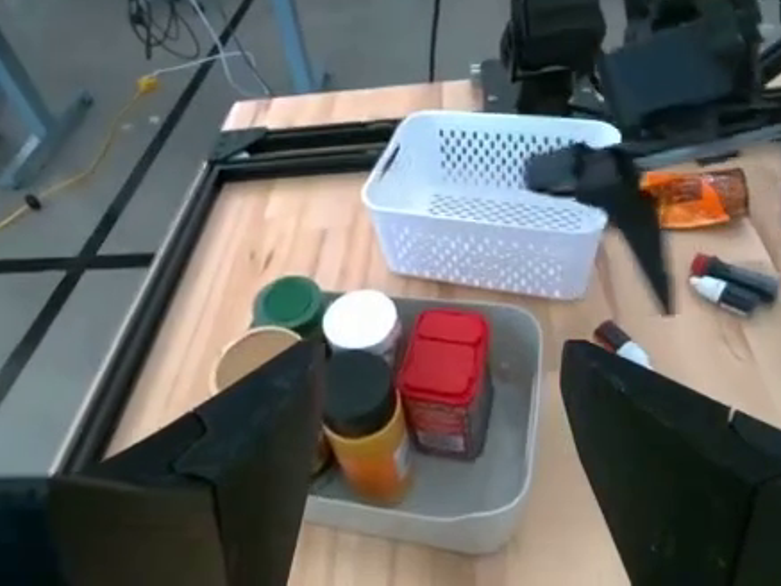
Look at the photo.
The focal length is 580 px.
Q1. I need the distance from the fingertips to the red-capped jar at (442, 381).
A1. Roughly 0.235 m

